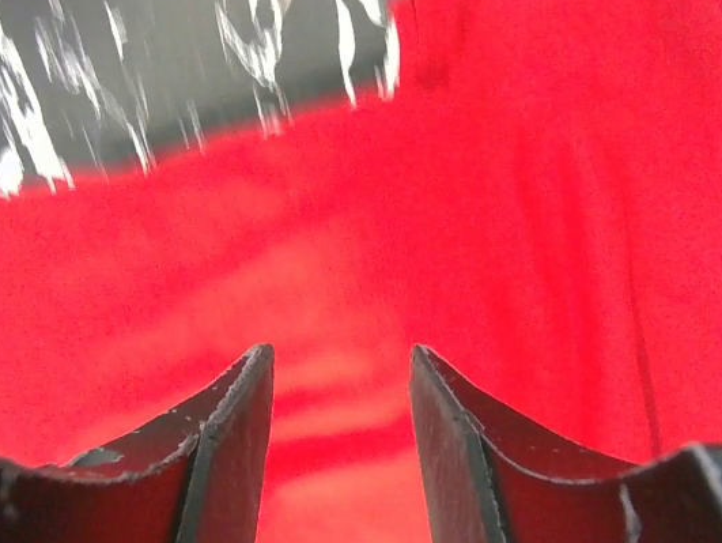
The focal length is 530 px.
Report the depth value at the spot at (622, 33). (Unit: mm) The spot at (622, 33) sits about 252 mm away.
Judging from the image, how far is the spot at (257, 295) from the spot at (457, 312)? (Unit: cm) Straight line: 11.6 cm.
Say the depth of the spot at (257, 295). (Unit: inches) The depth is 12.3 in.
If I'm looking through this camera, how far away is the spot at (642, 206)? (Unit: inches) Around 10.6 in.
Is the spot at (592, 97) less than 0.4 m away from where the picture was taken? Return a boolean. true
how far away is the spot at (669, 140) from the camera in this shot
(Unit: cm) 25.9 cm from the camera.
